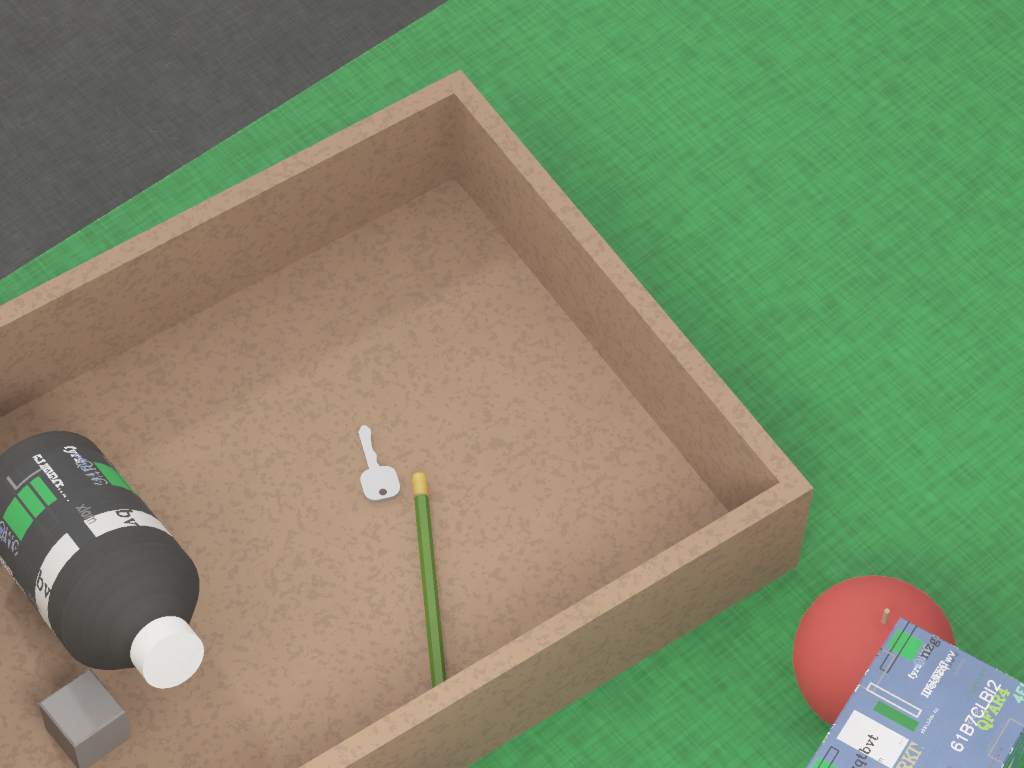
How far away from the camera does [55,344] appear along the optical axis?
4.629 feet

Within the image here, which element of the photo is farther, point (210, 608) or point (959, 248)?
point (959, 248)

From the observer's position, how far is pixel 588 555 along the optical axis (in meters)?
1.392

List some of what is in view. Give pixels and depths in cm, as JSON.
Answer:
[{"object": "pencil", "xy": [429, 579], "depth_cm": 137.6}, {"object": "key", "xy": [376, 474], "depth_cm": 141.1}]

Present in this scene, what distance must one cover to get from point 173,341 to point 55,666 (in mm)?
191

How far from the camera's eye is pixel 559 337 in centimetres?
146.1

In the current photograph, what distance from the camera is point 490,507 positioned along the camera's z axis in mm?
1406

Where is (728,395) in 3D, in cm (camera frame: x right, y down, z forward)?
(10.3, 0.5, 135.8)

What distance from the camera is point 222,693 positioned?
4.423 ft

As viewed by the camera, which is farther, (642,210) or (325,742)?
(642,210)

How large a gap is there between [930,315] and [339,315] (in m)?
0.306

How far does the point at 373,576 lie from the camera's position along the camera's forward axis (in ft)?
4.539

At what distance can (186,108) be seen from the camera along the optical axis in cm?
233.5

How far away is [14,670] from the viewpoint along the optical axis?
4.440ft

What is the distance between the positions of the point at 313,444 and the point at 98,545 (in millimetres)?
172

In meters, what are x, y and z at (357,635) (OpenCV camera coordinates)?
(-0.074, 0.121, 1.366)

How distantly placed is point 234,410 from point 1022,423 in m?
0.399

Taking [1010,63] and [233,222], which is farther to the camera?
[1010,63]
